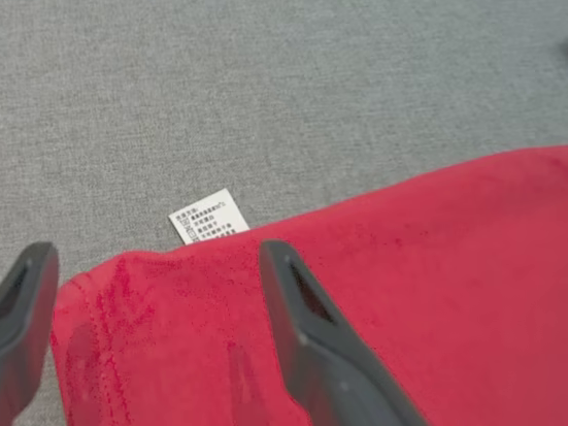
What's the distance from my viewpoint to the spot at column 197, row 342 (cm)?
16.4 cm.
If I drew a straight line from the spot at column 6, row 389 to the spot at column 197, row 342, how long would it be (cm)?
9.6 cm.
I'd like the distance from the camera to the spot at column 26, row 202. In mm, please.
178 mm.
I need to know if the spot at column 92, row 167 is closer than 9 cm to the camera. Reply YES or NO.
NO.
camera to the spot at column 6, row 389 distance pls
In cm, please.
7.0 cm.
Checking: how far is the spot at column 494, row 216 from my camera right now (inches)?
8.4 in.
